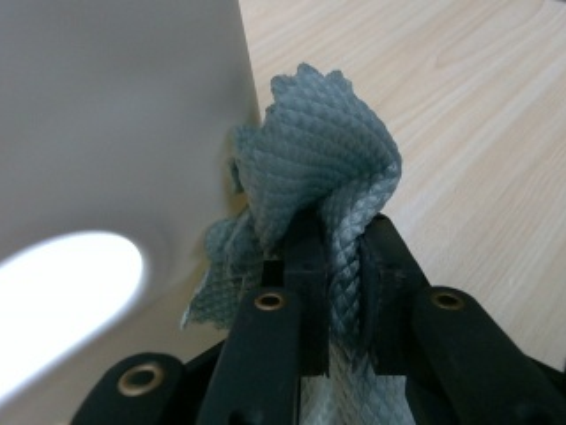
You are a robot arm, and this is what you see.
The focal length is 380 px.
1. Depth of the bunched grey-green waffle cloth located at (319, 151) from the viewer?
From where the picture was taken, the bunched grey-green waffle cloth located at (319, 151) is about 9.4 centimetres away.
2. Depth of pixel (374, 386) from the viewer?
From where the picture was taken, pixel (374, 386) is about 8.4 centimetres away.
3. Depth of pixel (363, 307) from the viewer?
From where the picture was taken, pixel (363, 307) is about 8.4 centimetres away.
